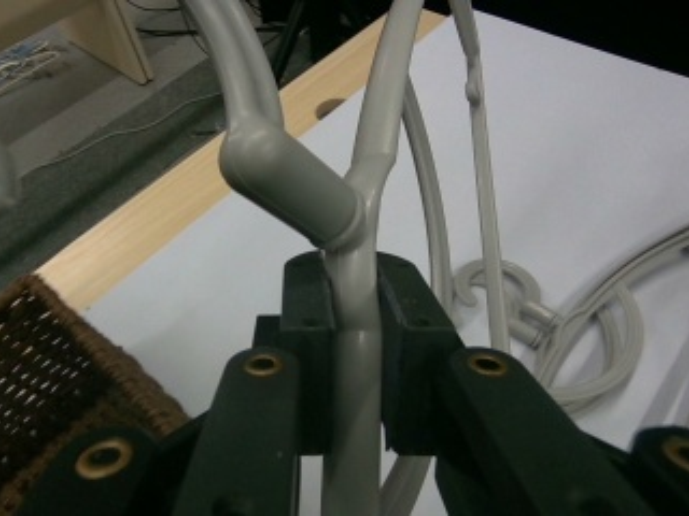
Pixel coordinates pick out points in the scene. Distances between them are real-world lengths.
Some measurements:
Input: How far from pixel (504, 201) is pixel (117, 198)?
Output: 49.0 inches.
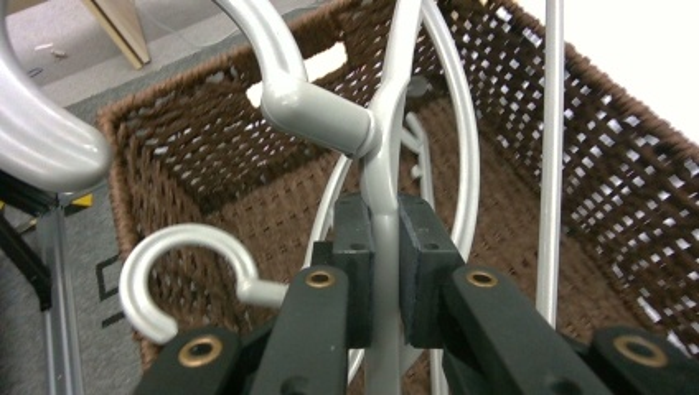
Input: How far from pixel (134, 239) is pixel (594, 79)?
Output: 10.1 inches.
